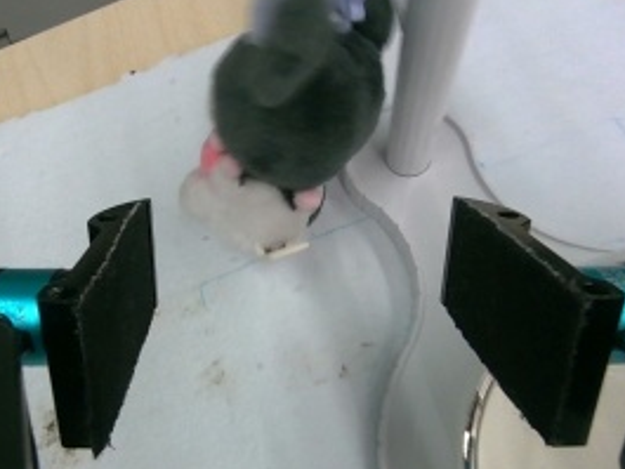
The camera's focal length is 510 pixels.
<question>How far is it from the surface at [31, 15] over to the surface at [392, 456]?
A. 53.3 centimetres
B. 85.5 centimetres
C. 137.1 centimetres</question>
<answer>C</answer>
<question>Can you tell how far the surface at [392, 456] is from the camera?
A. 19.6 centimetres
B. 28.3 centimetres</question>
<answer>A</answer>
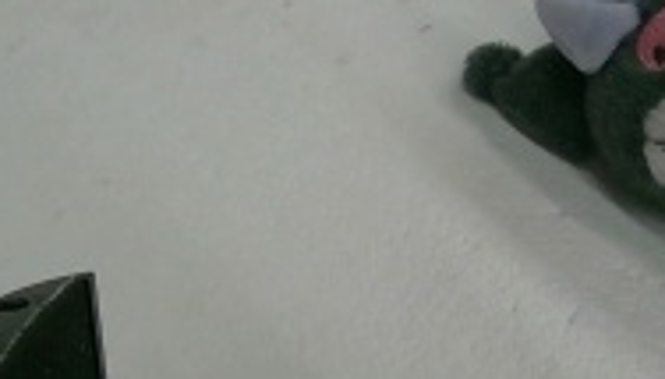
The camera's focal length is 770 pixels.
<question>How far is it from the surface at [578, 83] over to the surface at [5, 274]?
A. 8.0 centimetres
B. 14.9 centimetres</question>
<answer>B</answer>
<question>Can you tell how far the surface at [5, 274] is from the camera?
A. 8.2 centimetres
B. 16.6 centimetres</question>
<answer>B</answer>
